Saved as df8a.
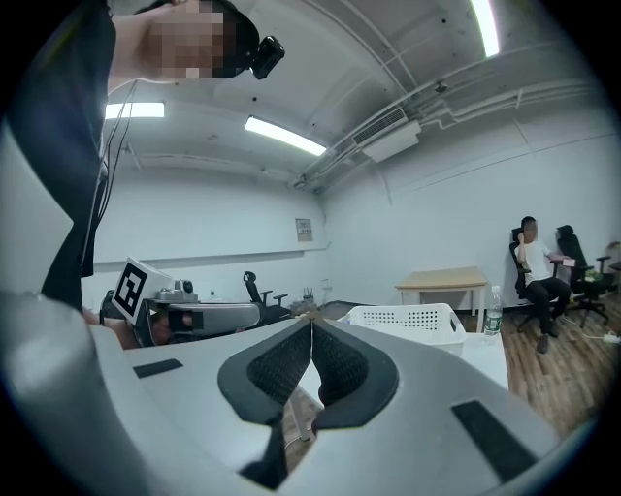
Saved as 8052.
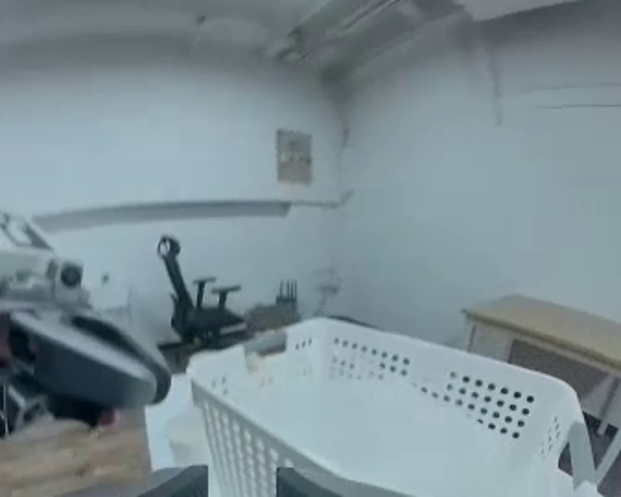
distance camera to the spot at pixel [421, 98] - 2.73m.
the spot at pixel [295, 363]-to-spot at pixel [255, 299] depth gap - 2.67m.
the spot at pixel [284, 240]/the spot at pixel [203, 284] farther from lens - The spot at pixel [284, 240].
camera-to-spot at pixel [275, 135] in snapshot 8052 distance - 3.09m.
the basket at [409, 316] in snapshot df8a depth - 0.46m.
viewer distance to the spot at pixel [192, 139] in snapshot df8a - 1.70m.
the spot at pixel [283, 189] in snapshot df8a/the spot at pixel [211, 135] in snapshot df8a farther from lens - The spot at pixel [283, 189] in snapshot df8a.
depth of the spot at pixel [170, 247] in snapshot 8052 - 2.07m.
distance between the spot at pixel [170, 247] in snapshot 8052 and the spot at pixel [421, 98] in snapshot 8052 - 2.68m.
